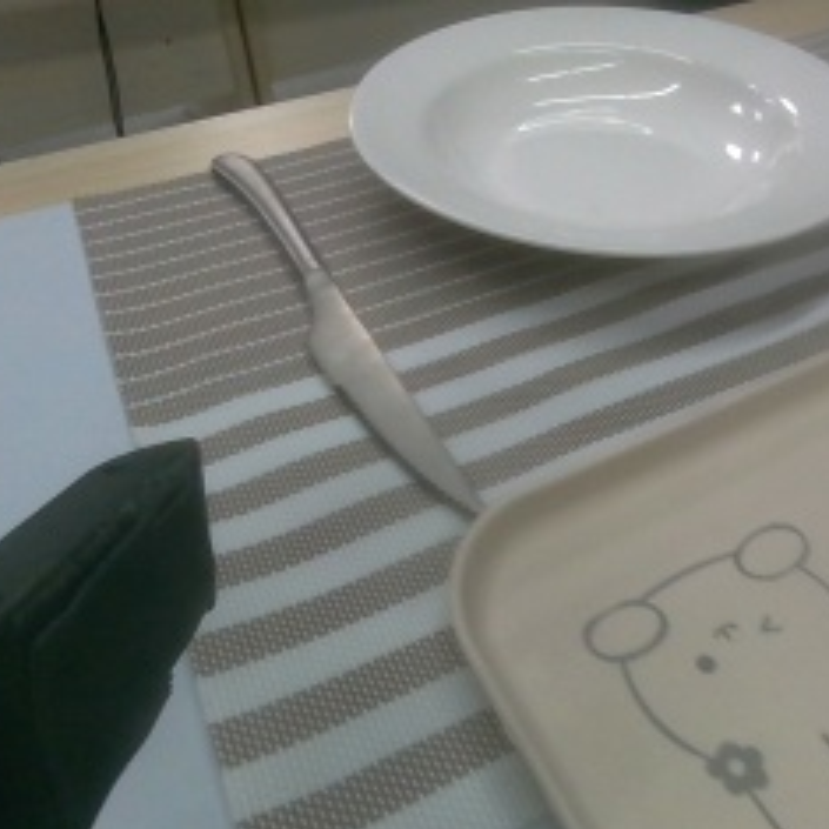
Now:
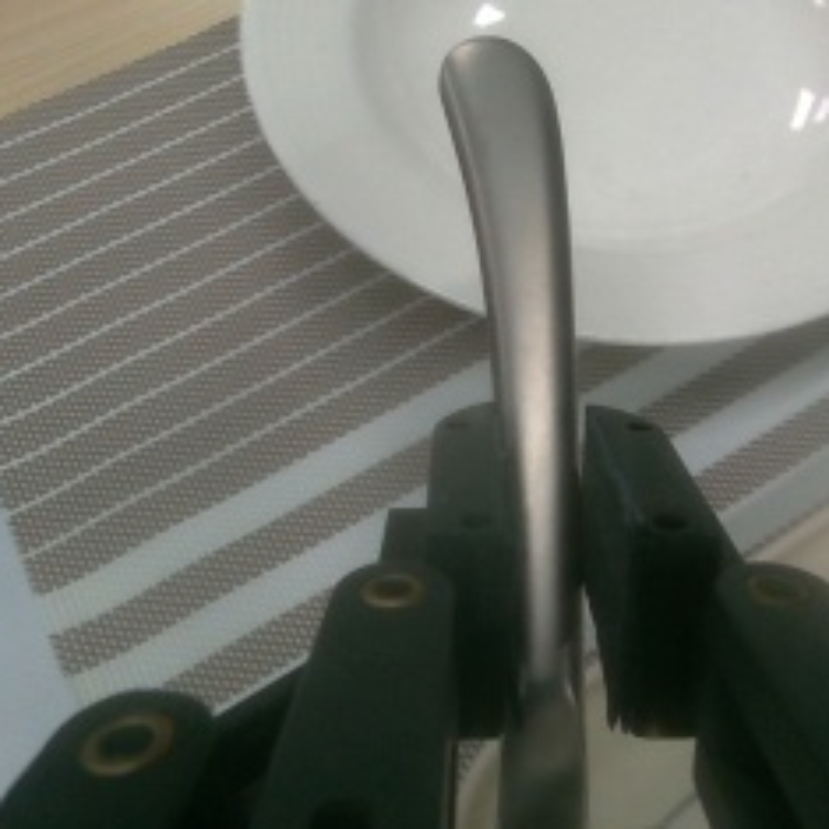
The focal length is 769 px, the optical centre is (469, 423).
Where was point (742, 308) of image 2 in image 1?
[702, 232]
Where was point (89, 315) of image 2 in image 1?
[215, 275]
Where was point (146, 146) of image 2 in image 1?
[269, 193]
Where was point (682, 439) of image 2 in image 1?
[668, 350]
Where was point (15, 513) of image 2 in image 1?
[139, 380]
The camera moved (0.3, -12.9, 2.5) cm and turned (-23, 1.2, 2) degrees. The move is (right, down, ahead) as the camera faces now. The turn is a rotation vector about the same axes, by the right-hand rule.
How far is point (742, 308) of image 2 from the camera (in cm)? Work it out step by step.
In image 1: (702, 232)
Lens distortion: small
Corrected for the turn = (702, 232) rotated by (23, -1.2, -2) degrees = (718, -163)
Shift in y = -163 − 308 = -471 px
Pixels from centre = -163 − 423 = -586 px
Depth = (focal length × move down − pixels from centre × move ahead) ÷ shift = (769 × (-12.9) − (-586) × 2.5) ÷ (-471) = (-9920.1 − (-1465)) ÷ (-471) = -8455.1 ÷ (-471) = 18.0 cm
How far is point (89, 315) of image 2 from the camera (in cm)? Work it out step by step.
In image 1: (215, 275)
Lens distortion: small
Corrected for the turn = (215, 275) rotated by (23, -1.2, -2) degrees = (137, -84)
Shift in y = -84 − 315 = -399 px
Pixels from centre = -84 − 423 = -507 px
Depth = (focal length × move down − pixels from centre × move ahead) ÷ shift = (769 × (-12.9) − (-507) × 2.5) ÷ (-399) = (-9920.1 − (-1267.5)) ÷ (-399) = -8652.6 ÷ (-399) = 21.7 cm
